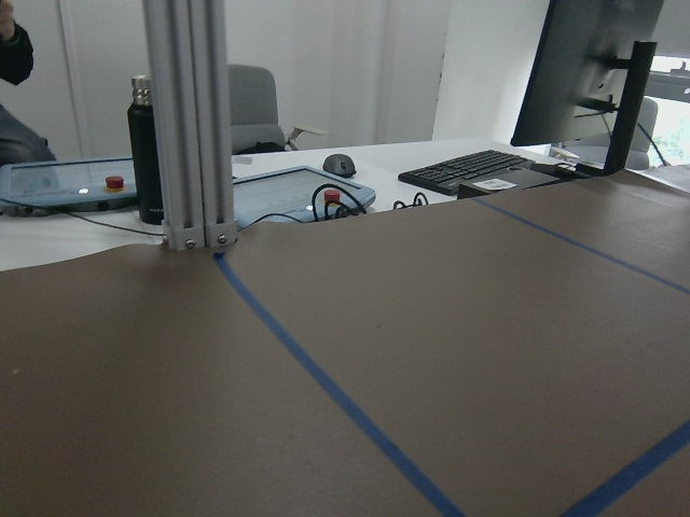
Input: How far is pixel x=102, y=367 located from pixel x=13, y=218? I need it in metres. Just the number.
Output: 0.559
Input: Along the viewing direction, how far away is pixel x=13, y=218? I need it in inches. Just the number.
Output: 29.8
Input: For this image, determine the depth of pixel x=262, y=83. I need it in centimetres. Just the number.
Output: 214.3
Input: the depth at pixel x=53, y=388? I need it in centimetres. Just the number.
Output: 31.5
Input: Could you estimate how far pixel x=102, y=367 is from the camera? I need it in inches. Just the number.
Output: 13.2
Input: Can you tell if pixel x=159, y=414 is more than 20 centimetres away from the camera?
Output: yes
